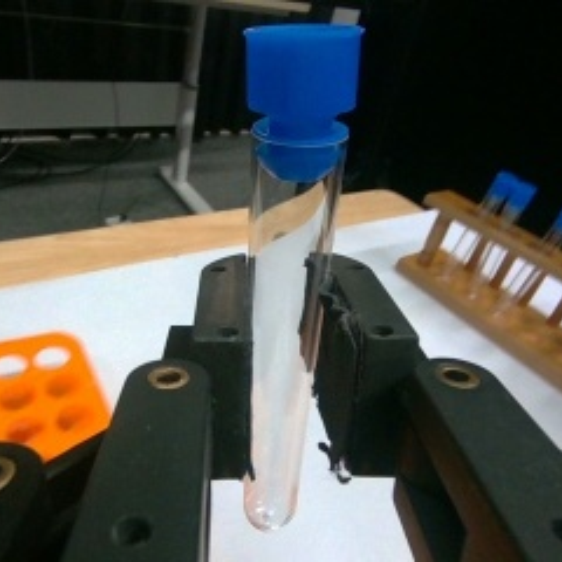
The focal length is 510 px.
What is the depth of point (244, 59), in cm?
233.6
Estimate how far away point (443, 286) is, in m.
0.475
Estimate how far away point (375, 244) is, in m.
0.549
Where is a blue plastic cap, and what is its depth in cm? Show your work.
Location: (300, 52)
Edge pixels: (249, 85), (357, 79)
Apparent span = sqrt((357 - 249)**2 + (85 - 79)**2) = 108 px
Physical span ~ 1.4 cm
Distance = focal length * physical span / apparent span = 510 * 1.4 / 108 = 6.6 cm
